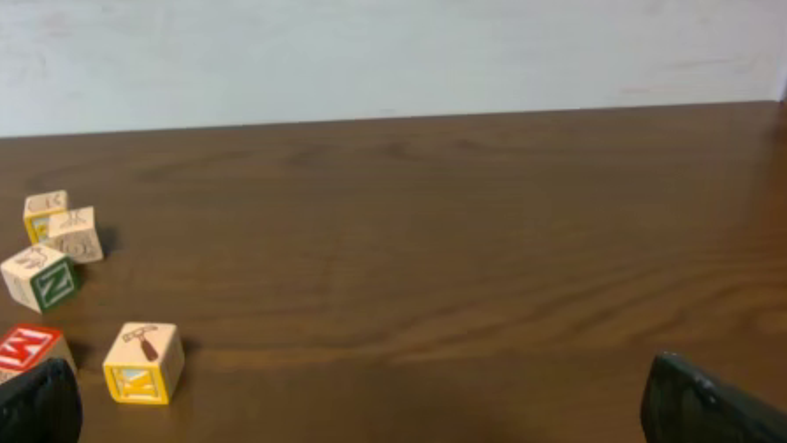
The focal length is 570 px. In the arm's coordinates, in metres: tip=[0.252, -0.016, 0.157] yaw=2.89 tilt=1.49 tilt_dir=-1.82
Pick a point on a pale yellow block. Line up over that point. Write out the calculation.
Pale yellow block: pixel (141, 359)
Spot straight below the gripper: below the picture
Offset right in the picture ≈ -0.112 m
Offset up in the picture ≈ 0.147 m
Picture right, in the arm's axes = (cos(yaw), sin(yaw)) = (cos(2.89), sin(2.89)) = (-0.969, 0.249)
Picture up, in the arm's axes = (-sin(yaw), cos(yaw)) = (-0.249, -0.969)
Move = offset right · picture right + offset up · picture up = -0.112 · (-0.969, 0.249) + 0.147 · (-0.249, -0.969) = (0.072, -0.170) m
Goal = tip + move = (0.252, -0.016) + (0.072, -0.170) = (0.324, -0.186) m
Distance to move = √(0.072² + (-0.170)²) = 0.185 m
Lined up before moving (within 0.02 m)? 0.185 ≥ 0.02, so no
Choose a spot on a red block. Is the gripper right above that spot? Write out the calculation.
Red block: pixel (23, 354)
Spot straight below the gripper: below the picture
Offset right in the picture ≈ -0.175 m
Offset up in the picture ≈ 0.149 m
Picture right, in the arm's axes = (cos(yaw), sin(yaw)) = (cos(2.89), sin(2.89)) = (-0.969, 0.249)
Picture up, in the arm's axes = (-sin(yaw), cos(yaw)) = (-0.249, -0.969)
Move = offset right · picture right + offset up · picture up = -0.175 · (-0.969, 0.249) + 0.149 · (-0.249, -0.969) = (0.132, -0.188) m
Goal = tip + move = (0.252, -0.016) + (0.132, -0.188) = (0.384, -0.204) m
Distance to move = √(0.132² + (-0.188)²) = 0.230 m
Lined up (within 0.02 m)? 0.230 ≥ 0.02, so no
